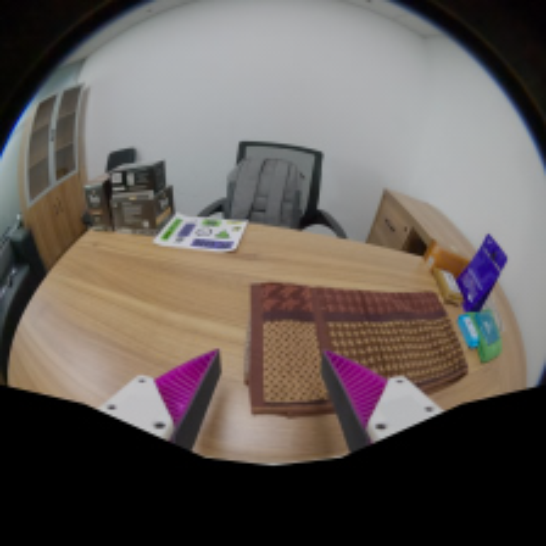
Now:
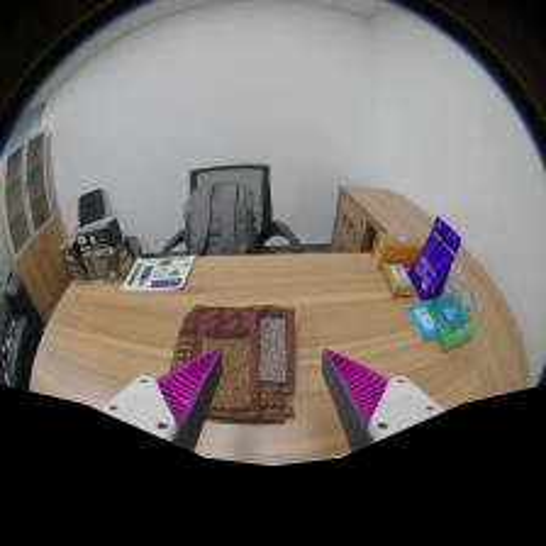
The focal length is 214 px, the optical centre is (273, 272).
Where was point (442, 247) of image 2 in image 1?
[490, 262]
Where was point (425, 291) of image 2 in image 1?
[470, 302]
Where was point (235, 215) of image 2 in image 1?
[283, 194]
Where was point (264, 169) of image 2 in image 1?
[317, 155]
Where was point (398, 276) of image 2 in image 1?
[450, 283]
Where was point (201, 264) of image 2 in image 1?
[254, 231]
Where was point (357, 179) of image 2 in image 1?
[398, 186]
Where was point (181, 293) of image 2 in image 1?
[231, 258]
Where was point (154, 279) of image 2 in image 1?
[197, 237]
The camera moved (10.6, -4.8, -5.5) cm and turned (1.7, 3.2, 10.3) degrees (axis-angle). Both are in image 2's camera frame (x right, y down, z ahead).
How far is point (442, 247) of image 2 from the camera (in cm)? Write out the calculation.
Same point in image 1: (490, 262)
Lens distortion: too large to triangulate
Depth ≈ 38.2 cm
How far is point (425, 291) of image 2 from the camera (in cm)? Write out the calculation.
Same point in image 1: (470, 302)
Lens distortion: too large to triangulate
Depth ≈ 42.5 cm
